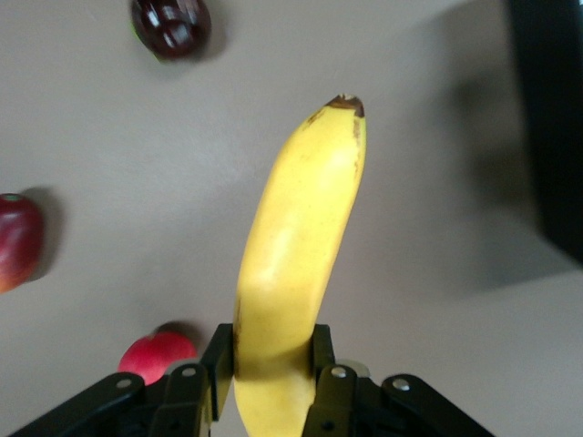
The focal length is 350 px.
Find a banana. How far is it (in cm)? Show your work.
Position in the image: (312, 184)
Endpoints: (244, 254), (330, 272)
Apparent size = √((330 − 244)² + (272 − 254)²) = 88 px
Real size ≈ 3.4 cm
Distance = focal length × real size ÷ apparent size = 350 × 3.4 ÷ 88 = 13.5 cm
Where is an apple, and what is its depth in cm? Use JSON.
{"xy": [21, 216], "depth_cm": 33.3}
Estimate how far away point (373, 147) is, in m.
0.317
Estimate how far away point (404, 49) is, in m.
0.293
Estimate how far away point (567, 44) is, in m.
0.223
